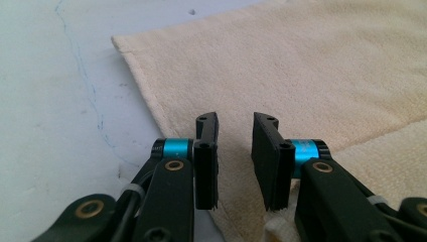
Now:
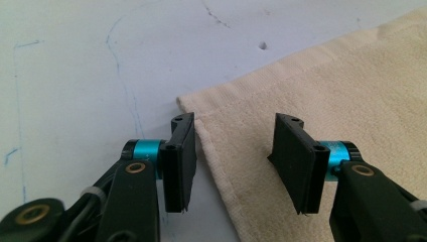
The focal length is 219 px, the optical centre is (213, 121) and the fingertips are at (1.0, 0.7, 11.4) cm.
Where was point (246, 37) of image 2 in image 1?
[177, 6]
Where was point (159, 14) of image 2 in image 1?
out of view
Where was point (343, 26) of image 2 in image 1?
out of view
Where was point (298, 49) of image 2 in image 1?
[221, 14]
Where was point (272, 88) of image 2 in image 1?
[195, 34]
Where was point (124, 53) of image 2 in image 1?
[71, 18]
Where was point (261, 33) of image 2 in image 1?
[190, 3]
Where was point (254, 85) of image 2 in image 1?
[181, 31]
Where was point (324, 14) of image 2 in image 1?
out of view
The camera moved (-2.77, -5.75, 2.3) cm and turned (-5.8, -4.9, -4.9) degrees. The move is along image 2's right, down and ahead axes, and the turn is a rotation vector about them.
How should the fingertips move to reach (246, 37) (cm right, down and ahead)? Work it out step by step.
In image 1: (177, 6)
Lens distortion: small
Without the rotation = (177, 6) rotated by (5.8, 4.9, 4.9) degrees = (206, -25)
Shift in y = -25 - 37 = -62 px
Pixels from centre = -25 - 121 = -146 px
Depth = (focal length * move down - pixels from centre * move ahead) / shift = (219 * (-5.75) - (-146) * 2.3) / (-62) = (-1259.25 - (-335.8)) / (-62) = -923.45 / (-62) = 14.9 cm
Right of the camera = (x - centre x) * depth / focal length = (246 - 213) * 14.9 / 219 = 2.2 cm
Down from the camera = (y - centre y) * depth / focal length = (37 - 121) * 14.9 / 219 = -5.7 cm
Offset = (right, down, depth) - fingertips = (2.2, -5.7, 14.9) - (1.0, 0.7, 11.4) = (1.2, -6.4, 3.5) cm
Between the fingers? no
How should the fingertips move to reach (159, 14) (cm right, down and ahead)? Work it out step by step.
In image 1: out of view, so can't triangulate
Estimated depth ~ 15.2 cm
Right of the camera = (x - centre x) * depth / focal length = (159 - 213) * 15.2 / 219 = -3.7 cm
Down from the camera = (y - centre y) * depth / focal length = (14 - 121) * 15.2 / 219 = -7.4 cm
Offset = (right, down, depth) - fingertips = (-3.7, -7.4, 15.2) - (1.0, 0.7, 11.4) = (-4.7, -8.1, 3.8) cm
Between the fingers? no
